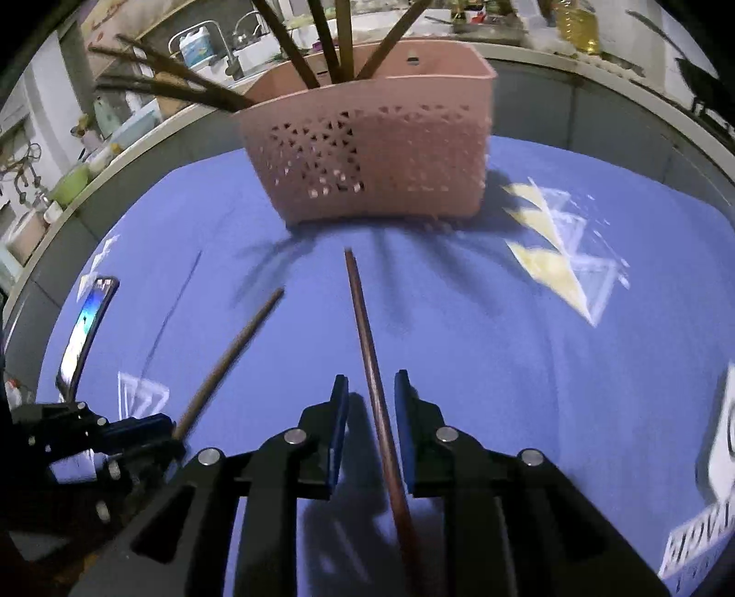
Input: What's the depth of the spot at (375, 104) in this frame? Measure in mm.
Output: 116
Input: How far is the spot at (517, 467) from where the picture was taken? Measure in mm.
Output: 65
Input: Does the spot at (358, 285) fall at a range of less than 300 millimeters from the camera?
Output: yes
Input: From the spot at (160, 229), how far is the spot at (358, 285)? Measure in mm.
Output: 297
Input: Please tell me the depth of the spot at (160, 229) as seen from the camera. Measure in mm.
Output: 275
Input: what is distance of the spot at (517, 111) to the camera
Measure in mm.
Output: 515
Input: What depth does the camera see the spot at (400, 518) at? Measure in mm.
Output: 95
